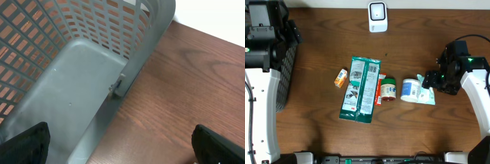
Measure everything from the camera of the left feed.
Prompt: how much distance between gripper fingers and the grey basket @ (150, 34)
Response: 12.2 cm.

